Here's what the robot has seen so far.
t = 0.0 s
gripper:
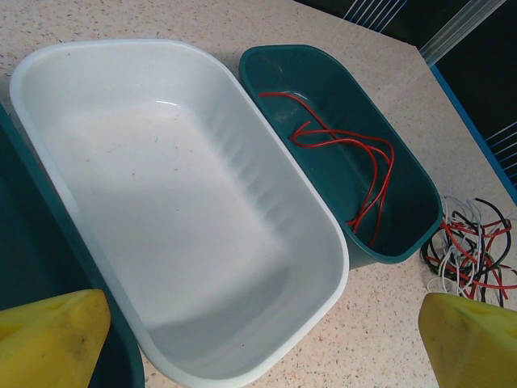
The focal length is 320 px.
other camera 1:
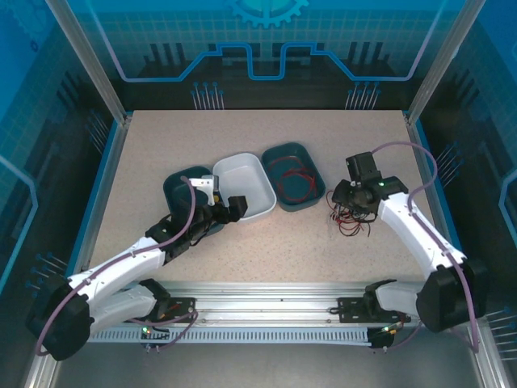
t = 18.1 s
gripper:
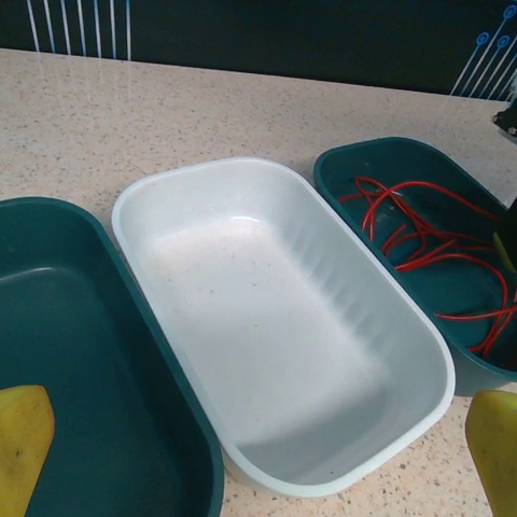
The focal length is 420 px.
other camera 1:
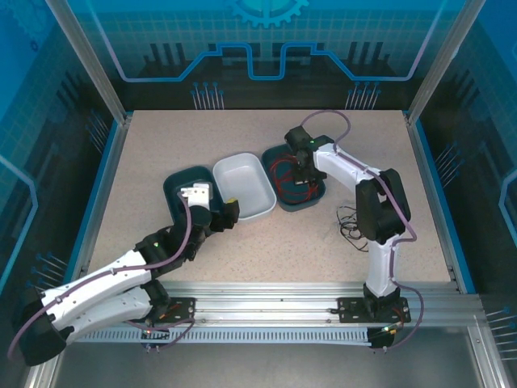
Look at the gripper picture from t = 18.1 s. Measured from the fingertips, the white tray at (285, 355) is twenty-three centimetres away.
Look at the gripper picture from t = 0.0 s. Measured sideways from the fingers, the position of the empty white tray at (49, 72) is fourteen centimetres to the left.
